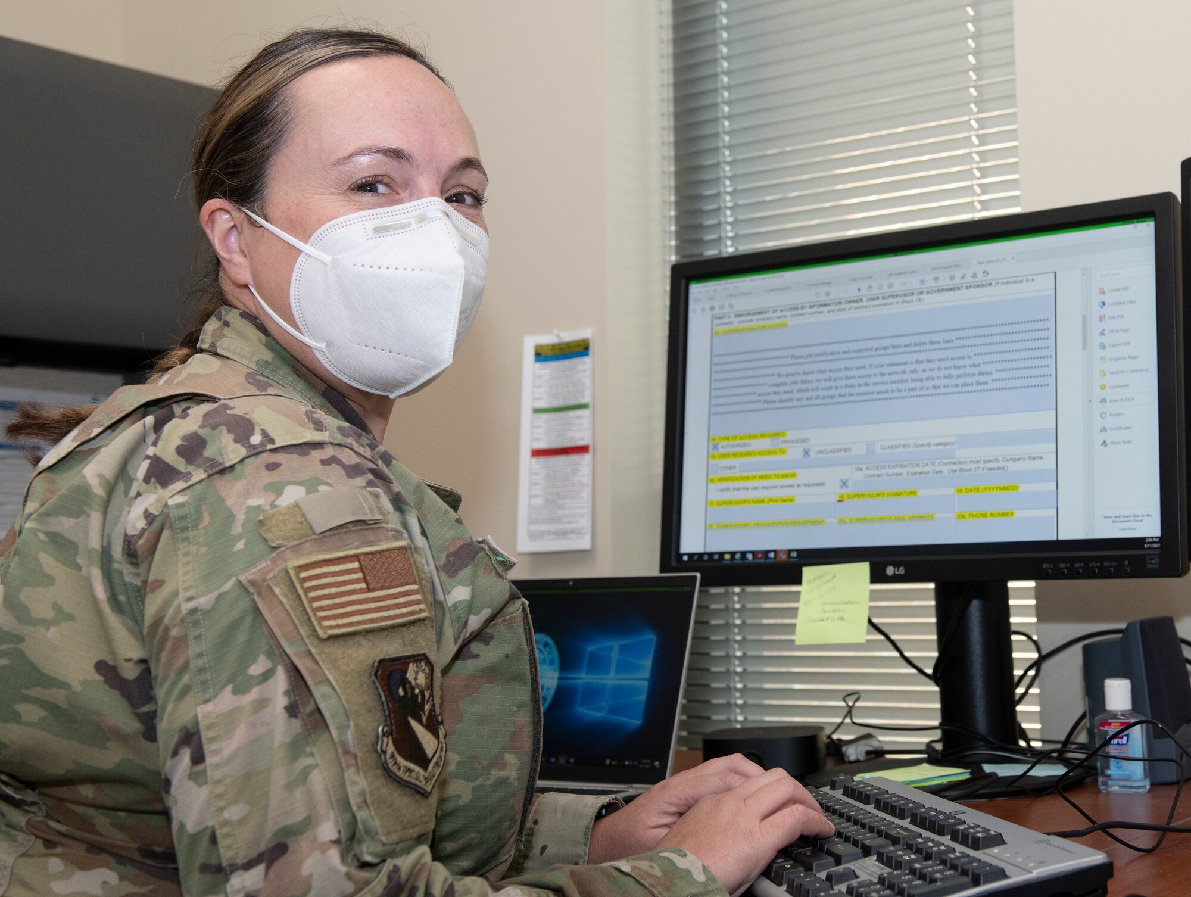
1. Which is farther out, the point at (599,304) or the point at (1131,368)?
the point at (599,304)
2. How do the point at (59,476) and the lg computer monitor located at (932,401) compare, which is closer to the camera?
the point at (59,476)
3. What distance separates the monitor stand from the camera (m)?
1.49 metres
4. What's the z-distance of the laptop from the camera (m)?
1.54 metres
